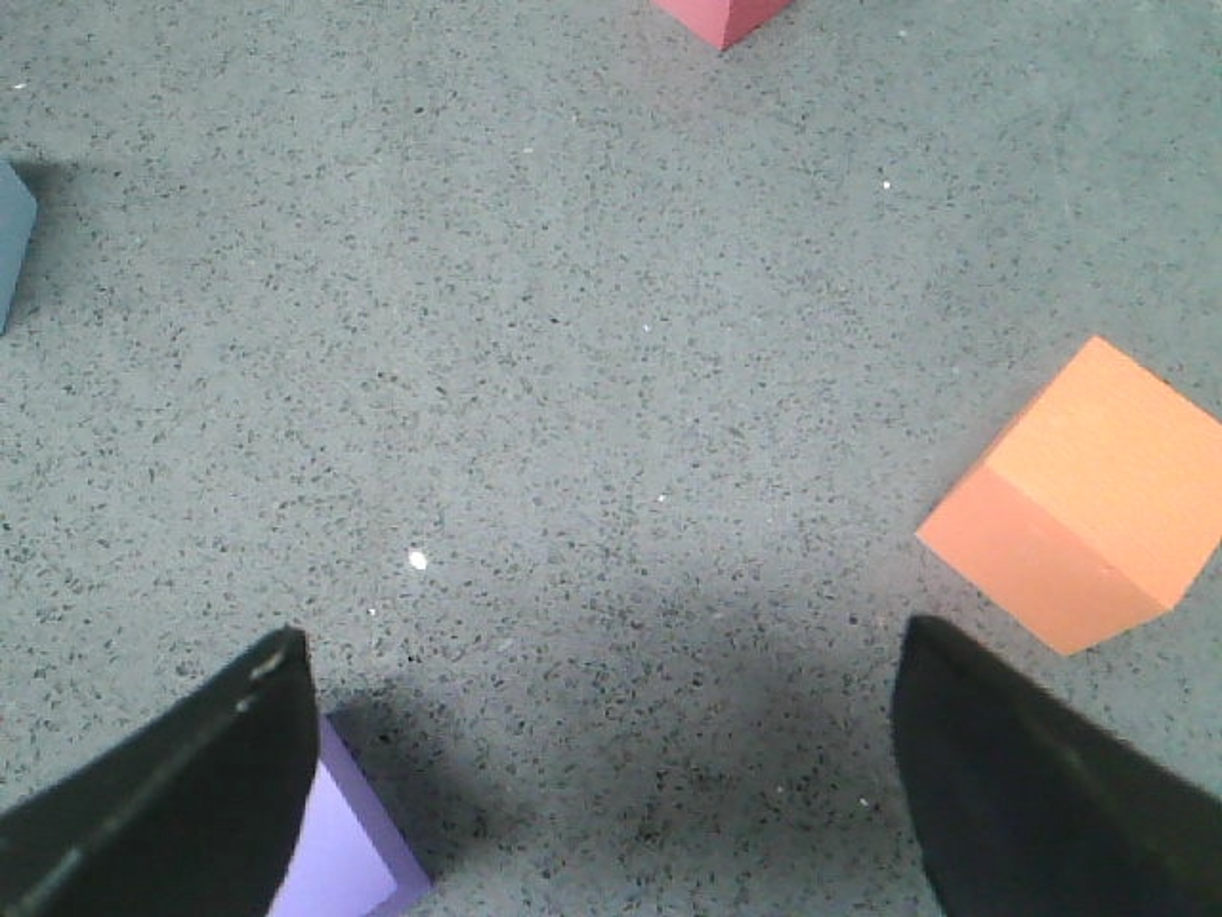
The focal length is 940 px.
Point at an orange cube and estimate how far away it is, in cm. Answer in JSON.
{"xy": [1083, 524], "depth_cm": 25.8}
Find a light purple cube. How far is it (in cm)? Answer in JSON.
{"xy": [354, 868], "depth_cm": 21.5}
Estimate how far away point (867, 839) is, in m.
0.279
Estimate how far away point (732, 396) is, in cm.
34.0
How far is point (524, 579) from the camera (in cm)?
30.7
